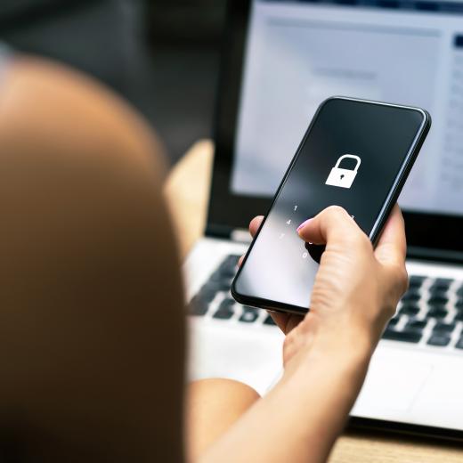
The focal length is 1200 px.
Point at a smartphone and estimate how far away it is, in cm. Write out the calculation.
Position in the image: (324, 179)
Opposite edges: (246, 304), (397, 106)
Size in pixels = sqrt((397 - 246)^2 + (304 - 106)^2) = 249 px
Real size ≈ 14.8 cm
Distance = focal length * real size / size in pixels = 1200 * 14.8 / 249 = 71.3 cm
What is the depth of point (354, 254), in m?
0.593
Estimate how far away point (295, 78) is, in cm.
93.1
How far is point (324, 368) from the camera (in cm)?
54.6
